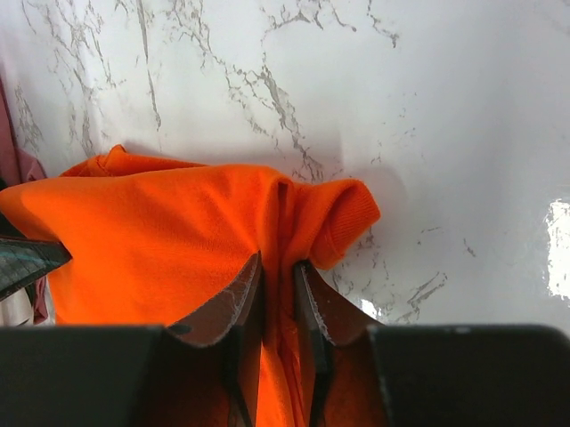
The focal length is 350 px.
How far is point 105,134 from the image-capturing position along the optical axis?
0.709 feet

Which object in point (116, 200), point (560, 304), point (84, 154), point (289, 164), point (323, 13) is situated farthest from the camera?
point (84, 154)

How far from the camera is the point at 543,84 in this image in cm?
10.1

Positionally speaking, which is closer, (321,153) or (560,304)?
(560,304)

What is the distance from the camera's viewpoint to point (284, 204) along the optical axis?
135 mm

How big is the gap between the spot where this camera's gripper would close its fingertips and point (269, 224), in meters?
0.025

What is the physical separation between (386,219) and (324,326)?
2.71 inches

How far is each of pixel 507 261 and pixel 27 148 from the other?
12.88 inches

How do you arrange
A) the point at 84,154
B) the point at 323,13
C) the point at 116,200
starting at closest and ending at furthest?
1. the point at 323,13
2. the point at 116,200
3. the point at 84,154

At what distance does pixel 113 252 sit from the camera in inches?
7.08

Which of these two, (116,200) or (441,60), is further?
(116,200)

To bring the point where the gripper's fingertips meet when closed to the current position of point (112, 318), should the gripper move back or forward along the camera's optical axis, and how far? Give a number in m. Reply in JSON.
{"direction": "forward", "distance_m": 0.049}

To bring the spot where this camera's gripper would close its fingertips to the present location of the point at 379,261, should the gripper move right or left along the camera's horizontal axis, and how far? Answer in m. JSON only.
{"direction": "right", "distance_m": 0.040}

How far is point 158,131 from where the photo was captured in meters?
0.190

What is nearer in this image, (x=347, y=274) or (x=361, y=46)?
(x=361, y=46)

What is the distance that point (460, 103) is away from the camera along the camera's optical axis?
113 millimetres

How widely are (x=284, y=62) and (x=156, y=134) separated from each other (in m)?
0.088

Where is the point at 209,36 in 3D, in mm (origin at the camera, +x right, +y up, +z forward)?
(-34, 83, 160)

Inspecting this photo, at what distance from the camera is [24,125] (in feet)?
0.883

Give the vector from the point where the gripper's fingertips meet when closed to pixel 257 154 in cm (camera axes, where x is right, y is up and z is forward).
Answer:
(-1.0, 4.8, 1.0)

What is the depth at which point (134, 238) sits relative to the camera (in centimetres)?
17.1

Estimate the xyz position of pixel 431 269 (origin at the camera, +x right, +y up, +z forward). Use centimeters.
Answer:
(5.5, -2.0, 12.8)

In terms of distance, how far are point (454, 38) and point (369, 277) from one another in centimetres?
9.0

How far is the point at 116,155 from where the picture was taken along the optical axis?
0.651 ft

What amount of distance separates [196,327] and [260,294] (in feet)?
0.125

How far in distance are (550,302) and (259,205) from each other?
0.104m

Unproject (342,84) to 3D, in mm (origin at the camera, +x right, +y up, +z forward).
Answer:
(22, 50, 132)
